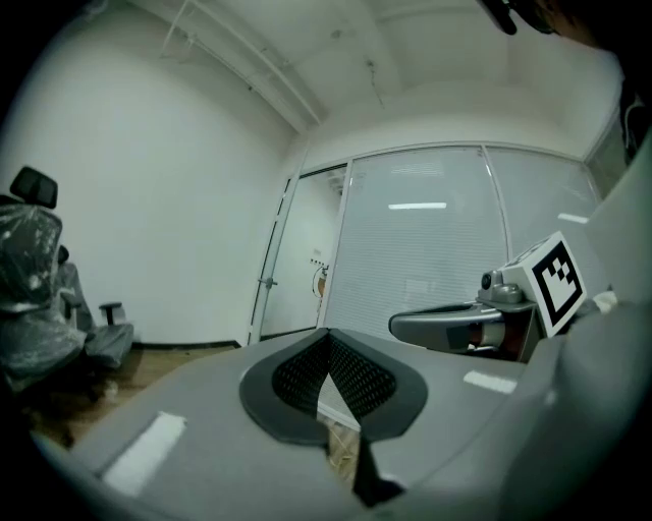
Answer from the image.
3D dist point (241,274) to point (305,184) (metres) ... 1.3
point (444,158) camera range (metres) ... 0.9
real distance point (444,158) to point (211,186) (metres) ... 2.1
